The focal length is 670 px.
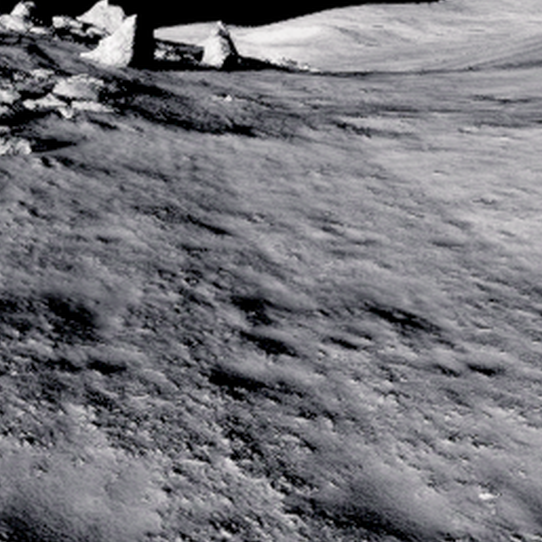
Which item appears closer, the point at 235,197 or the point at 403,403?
the point at 403,403

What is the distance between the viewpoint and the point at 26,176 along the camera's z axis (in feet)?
44.2

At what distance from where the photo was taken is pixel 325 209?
13.2 metres

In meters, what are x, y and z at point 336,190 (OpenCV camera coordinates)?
(1.20, -1.56, 14.40)

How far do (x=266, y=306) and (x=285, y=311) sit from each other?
26 cm

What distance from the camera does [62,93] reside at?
843 inches

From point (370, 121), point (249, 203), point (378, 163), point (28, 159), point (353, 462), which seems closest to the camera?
point (353, 462)

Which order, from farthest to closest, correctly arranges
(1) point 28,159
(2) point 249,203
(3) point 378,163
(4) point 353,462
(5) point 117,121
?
1. (5) point 117,121
2. (3) point 378,163
3. (1) point 28,159
4. (2) point 249,203
5. (4) point 353,462

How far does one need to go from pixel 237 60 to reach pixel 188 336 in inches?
1253

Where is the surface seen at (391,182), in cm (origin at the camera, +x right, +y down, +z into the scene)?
(234, -176, 1508)

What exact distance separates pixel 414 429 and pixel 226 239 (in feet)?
18.2

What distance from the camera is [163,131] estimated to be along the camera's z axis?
61.0 ft

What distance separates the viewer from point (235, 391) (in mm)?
6973

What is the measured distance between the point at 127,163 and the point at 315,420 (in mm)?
10101

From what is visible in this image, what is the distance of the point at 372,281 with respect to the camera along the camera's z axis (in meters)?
10.2

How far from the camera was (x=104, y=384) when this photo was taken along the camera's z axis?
22.0 ft

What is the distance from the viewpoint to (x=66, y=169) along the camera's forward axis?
1421 cm

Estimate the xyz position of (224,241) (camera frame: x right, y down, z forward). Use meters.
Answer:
(-0.82, -0.47, 11.35)

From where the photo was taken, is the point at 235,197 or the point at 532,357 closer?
the point at 532,357

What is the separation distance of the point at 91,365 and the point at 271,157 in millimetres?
10673

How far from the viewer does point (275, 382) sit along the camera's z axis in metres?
7.26

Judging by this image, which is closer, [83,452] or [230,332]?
[83,452]

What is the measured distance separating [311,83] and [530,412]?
24.9 m
